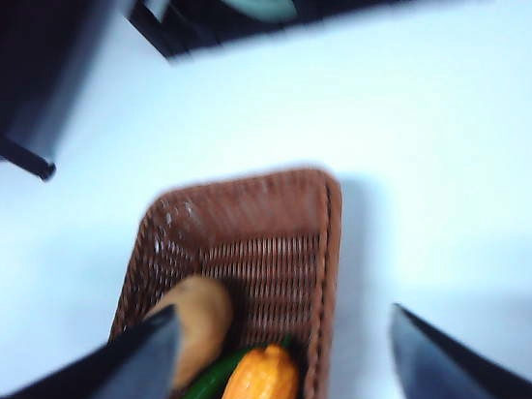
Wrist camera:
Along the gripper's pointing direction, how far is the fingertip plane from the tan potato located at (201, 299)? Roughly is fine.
18 cm
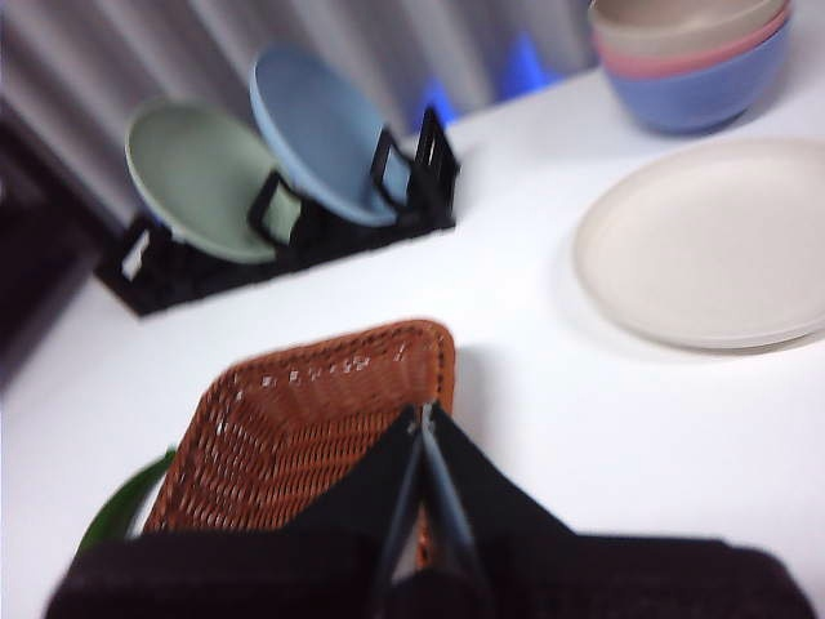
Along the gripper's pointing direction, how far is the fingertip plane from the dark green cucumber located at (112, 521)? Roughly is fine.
26 cm
